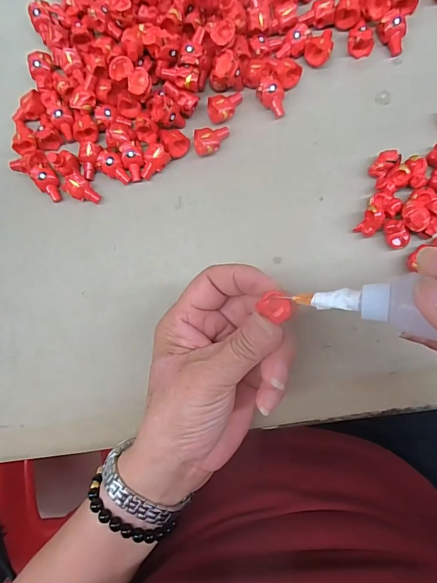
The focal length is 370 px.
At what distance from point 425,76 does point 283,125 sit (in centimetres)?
10.2

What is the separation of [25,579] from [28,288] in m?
0.202

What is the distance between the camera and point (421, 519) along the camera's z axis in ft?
0.797

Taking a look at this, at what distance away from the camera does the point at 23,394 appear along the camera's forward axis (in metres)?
0.263

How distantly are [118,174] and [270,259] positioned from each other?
0.124 metres

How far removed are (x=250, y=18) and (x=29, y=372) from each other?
29.3 cm

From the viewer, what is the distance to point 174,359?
0.206m

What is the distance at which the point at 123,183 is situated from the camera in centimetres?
27.2

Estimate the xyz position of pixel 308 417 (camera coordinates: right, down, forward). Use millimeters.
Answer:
(65, 93, 265)

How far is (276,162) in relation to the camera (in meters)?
0.274

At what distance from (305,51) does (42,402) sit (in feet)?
1.027

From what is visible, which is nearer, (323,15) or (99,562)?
(99,562)

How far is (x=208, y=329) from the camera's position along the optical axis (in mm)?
218

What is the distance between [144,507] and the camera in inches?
8.41

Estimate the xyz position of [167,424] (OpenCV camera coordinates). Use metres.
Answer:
(-0.028, 0.073, 0.195)

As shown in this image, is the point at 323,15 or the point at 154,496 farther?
the point at 323,15

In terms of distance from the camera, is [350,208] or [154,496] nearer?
[154,496]

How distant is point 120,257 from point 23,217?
0.254 feet

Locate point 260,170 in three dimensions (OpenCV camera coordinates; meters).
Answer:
(0.030, -0.085, 0.275)

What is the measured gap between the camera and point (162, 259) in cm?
27.0

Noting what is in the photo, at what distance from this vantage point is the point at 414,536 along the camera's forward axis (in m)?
0.230
